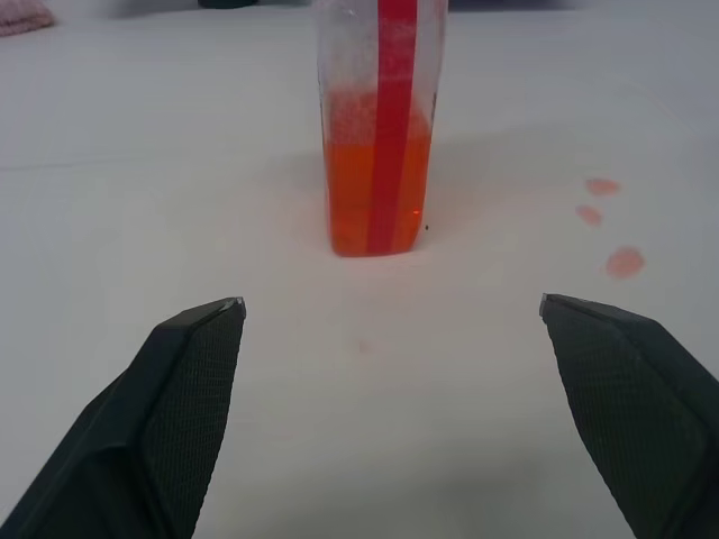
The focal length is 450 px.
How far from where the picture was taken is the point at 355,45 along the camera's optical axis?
149 mm

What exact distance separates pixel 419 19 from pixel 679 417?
0.134 meters

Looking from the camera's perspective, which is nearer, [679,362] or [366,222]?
[679,362]

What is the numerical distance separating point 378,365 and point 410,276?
2.21 inches

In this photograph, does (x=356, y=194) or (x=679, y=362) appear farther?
(x=356, y=194)

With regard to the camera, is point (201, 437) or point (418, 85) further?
point (418, 85)

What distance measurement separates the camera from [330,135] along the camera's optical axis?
6.74 inches

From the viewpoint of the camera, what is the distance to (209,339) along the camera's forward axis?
0.268ft

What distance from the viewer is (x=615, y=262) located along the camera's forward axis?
0.222m

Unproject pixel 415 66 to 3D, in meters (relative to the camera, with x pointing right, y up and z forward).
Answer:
(0.018, 0.072, 0.155)

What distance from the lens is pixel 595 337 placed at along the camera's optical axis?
8.1 cm

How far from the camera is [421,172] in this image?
18.7cm

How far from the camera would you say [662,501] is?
6.6 centimetres

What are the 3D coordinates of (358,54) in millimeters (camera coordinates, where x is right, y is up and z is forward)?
(-1, 75, 151)

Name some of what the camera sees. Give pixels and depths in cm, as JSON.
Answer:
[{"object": "bottle", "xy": [376, 125], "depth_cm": 16.8}]

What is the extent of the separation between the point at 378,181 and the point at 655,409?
0.137 metres

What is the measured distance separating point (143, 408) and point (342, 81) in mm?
131

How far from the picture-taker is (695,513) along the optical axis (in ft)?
0.199
